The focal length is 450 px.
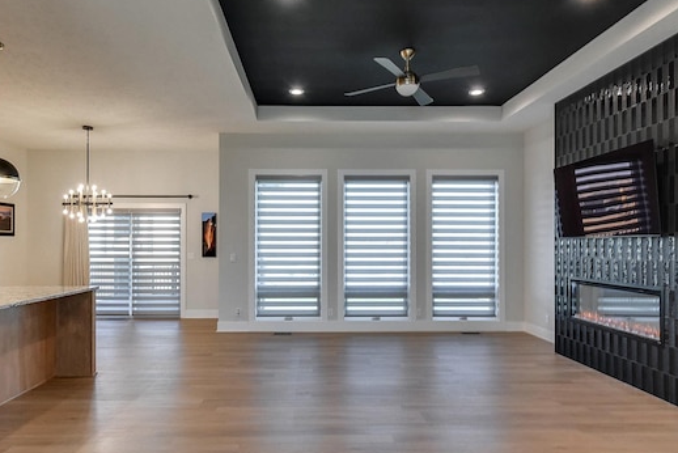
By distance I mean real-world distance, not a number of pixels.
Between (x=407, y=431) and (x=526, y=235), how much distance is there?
4.61m

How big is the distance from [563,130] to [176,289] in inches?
264

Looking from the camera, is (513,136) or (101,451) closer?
(101,451)

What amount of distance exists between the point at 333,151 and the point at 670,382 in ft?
16.1

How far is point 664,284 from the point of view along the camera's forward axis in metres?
3.97

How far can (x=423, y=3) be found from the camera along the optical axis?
3.63m

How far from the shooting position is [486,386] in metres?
4.25

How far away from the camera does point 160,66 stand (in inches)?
168

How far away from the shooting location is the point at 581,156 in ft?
17.0

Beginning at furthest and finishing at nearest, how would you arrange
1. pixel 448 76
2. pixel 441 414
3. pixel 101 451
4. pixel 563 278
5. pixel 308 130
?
1. pixel 308 130
2. pixel 563 278
3. pixel 448 76
4. pixel 441 414
5. pixel 101 451

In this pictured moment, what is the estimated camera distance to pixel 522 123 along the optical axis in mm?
6553

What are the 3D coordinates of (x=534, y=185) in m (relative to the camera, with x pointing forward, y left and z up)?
(6.68, -2.85, 0.60)

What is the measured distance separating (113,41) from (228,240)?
139 inches

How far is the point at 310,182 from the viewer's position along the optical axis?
6.96 meters

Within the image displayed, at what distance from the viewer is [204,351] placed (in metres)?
5.58

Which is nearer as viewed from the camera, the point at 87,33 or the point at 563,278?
the point at 87,33

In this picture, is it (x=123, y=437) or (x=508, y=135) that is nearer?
(x=123, y=437)

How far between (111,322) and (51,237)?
6.48 ft

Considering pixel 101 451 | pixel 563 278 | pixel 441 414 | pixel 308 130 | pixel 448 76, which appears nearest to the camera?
pixel 101 451

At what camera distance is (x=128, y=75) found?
4.47 metres

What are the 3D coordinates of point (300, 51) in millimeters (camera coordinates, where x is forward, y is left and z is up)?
(4532, 392, 1747)

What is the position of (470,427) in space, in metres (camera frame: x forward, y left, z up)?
(3.28, -0.96, -1.47)

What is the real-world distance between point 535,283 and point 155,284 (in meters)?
6.45
